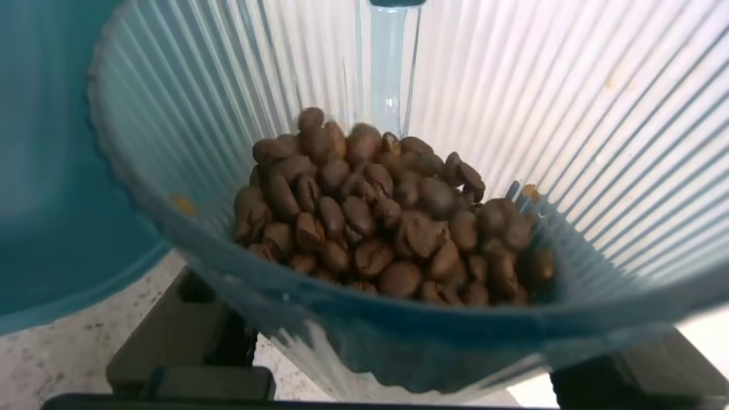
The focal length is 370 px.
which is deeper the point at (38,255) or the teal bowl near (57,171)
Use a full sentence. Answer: Of the point at (38,255) and the teal bowl near (57,171), the one sitting further away is the teal bowl near (57,171).
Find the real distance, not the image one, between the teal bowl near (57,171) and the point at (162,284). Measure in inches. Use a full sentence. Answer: The estimated distance from the point at (162,284) to the teal bowl near (57,171) is 2.9 inches.
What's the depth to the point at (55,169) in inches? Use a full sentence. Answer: The depth of the point at (55,169) is 6.4 inches.
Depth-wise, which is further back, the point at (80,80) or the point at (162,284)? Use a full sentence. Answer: Of the point at (80,80) and the point at (162,284), the one with the larger depth is the point at (162,284).
